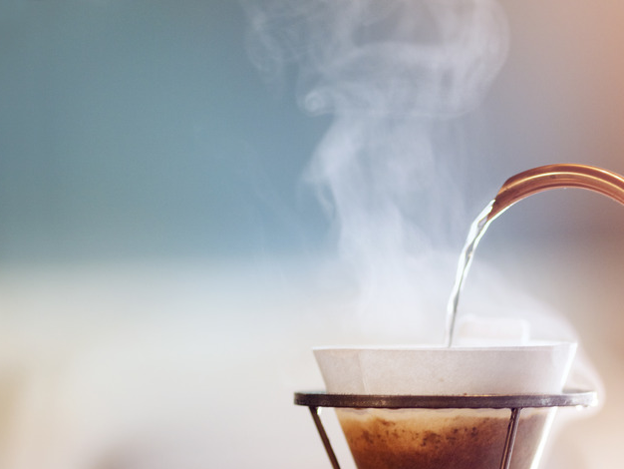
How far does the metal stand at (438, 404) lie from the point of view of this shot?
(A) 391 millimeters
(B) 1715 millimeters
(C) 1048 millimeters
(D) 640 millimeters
A
